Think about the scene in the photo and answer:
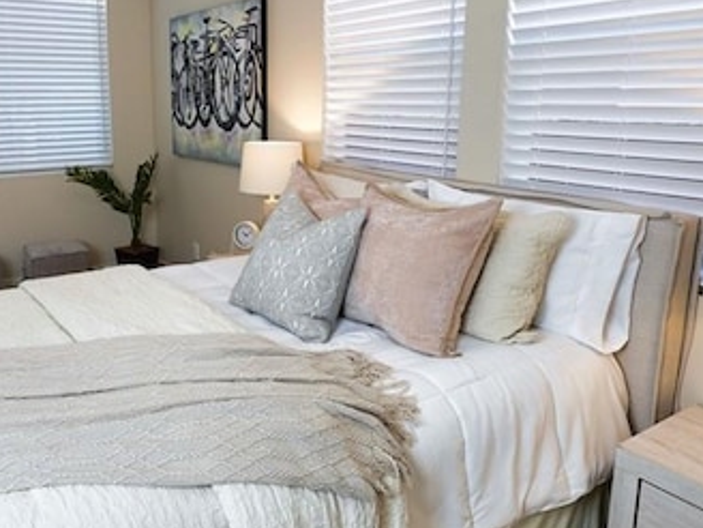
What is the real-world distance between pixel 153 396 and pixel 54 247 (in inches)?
119

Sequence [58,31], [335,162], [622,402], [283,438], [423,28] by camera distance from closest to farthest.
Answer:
[283,438], [622,402], [423,28], [335,162], [58,31]

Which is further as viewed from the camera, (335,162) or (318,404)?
(335,162)

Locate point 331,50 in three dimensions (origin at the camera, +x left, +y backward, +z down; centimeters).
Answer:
(11, -285, -102)

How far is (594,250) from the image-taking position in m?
1.95

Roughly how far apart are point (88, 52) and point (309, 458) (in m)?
3.89

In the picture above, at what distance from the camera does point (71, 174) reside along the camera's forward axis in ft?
13.2

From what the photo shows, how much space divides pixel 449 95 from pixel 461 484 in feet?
4.84

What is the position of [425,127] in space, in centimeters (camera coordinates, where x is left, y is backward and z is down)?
(-28, -255, -56)

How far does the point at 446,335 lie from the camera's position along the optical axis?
1781 millimetres

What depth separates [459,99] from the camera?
7.87ft

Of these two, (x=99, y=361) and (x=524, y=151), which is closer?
(x=99, y=361)

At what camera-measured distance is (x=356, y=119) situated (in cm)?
282

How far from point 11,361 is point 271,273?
2.70 feet

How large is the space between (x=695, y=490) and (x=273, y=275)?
1.17 meters

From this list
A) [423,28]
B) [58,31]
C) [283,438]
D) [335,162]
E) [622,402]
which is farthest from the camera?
[58,31]

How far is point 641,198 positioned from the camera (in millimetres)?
2013

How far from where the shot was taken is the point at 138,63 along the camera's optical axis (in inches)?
168

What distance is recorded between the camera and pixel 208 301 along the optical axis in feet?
6.92

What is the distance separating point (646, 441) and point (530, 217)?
0.65 meters

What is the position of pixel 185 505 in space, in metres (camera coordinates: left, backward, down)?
(0.30, -1.09, 0.43)

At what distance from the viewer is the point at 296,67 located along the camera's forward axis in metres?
3.04

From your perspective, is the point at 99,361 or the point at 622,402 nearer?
the point at 99,361
